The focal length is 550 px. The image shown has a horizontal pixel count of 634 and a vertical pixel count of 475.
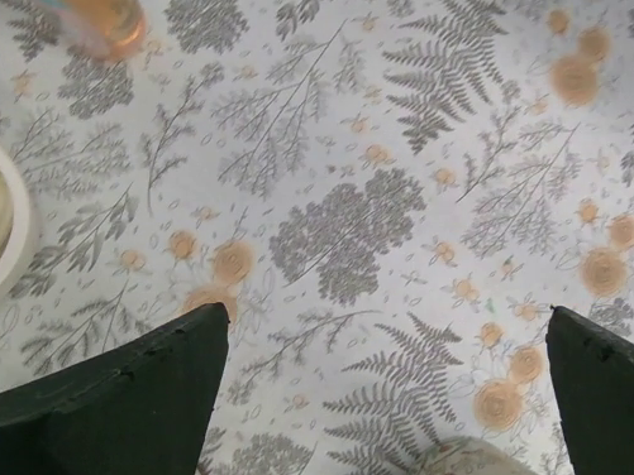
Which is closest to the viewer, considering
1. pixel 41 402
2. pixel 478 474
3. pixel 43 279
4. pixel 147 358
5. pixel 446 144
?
pixel 41 402

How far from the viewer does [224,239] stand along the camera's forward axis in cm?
42.6

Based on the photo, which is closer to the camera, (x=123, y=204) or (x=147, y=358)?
(x=147, y=358)

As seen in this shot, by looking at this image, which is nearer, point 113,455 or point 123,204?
point 113,455

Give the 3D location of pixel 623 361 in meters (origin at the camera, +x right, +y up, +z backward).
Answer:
(0.056, -0.023, -0.093)

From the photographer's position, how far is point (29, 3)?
439 millimetres

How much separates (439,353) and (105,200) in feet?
0.92

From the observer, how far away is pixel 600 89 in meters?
0.46

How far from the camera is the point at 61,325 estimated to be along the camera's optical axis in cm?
41.3

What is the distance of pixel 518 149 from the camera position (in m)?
0.45

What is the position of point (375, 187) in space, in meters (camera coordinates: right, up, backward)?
(0.048, 0.040, -0.437)

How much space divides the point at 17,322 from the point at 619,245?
477 millimetres

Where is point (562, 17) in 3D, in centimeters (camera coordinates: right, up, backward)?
(22.0, 19.9, -46.5)

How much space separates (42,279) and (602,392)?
40.3cm

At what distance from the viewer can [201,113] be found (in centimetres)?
43.7

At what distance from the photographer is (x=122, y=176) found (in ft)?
1.40

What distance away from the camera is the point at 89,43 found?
1.304 ft

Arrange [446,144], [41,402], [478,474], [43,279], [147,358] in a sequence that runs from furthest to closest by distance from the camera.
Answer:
1. [446,144]
2. [43,279]
3. [478,474]
4. [147,358]
5. [41,402]

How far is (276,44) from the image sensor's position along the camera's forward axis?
0.45 m

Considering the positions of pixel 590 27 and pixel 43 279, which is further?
pixel 590 27

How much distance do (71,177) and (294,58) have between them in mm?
191

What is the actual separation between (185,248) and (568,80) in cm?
35.4

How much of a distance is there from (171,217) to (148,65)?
0.394 ft
